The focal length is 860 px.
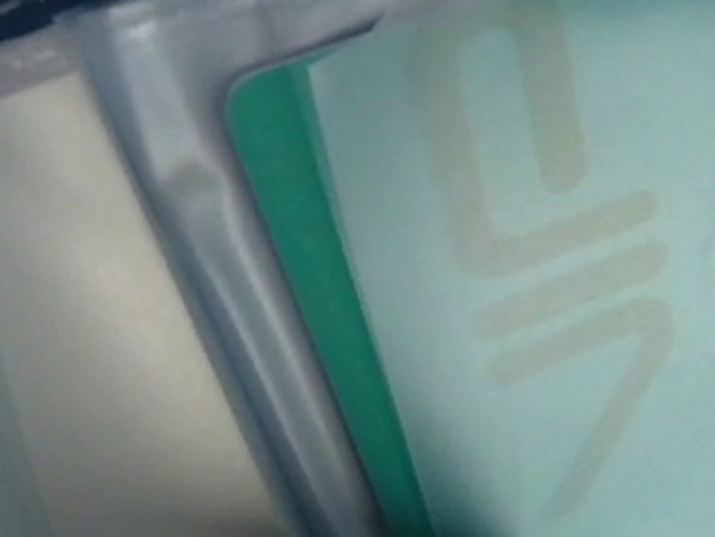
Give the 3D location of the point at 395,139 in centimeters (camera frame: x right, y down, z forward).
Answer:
(0.3, -1.0, 6.6)

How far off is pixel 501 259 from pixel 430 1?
22mm

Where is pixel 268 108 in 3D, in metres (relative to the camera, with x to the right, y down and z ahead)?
(-0.006, -0.011, 0.063)

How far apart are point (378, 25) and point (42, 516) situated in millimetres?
44

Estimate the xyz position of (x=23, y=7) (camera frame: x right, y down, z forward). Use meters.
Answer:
(-0.022, -0.017, 0.061)

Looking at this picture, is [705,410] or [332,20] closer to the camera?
[332,20]

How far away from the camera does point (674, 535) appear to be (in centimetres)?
9.4

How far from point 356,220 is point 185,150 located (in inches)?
0.54

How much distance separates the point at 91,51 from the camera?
0.197ft

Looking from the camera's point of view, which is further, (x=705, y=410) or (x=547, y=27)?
(x=705, y=410)

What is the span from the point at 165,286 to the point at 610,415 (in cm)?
4.5

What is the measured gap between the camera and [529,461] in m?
0.08

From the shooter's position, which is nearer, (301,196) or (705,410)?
(301,196)

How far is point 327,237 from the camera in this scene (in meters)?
0.07

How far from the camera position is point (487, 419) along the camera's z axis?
0.08 metres

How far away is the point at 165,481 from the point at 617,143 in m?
0.05

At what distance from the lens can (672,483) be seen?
9.0 cm

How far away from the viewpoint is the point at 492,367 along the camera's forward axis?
7.7 centimetres

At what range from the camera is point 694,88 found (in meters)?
0.07

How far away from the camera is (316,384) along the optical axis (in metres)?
0.07
